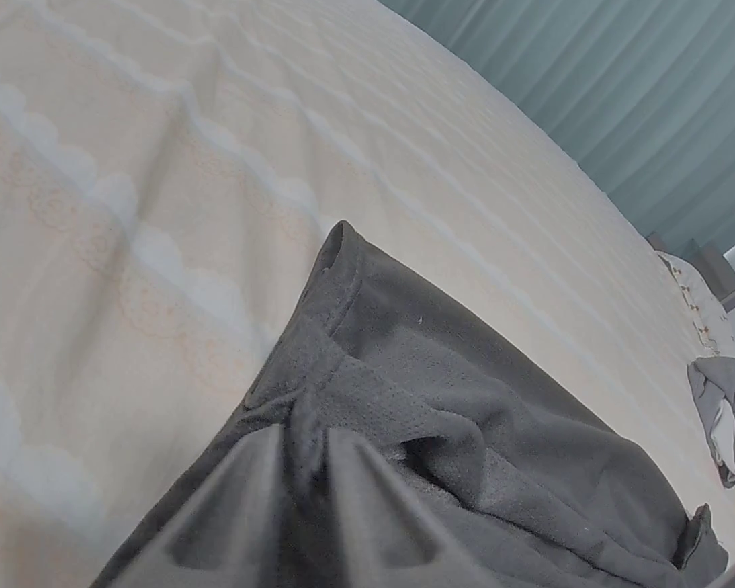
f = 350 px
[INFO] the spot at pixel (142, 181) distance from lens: 116 millimeters
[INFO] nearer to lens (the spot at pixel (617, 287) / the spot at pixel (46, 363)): The spot at pixel (46, 363)
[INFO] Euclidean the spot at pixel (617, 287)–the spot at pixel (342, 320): 501 millimeters
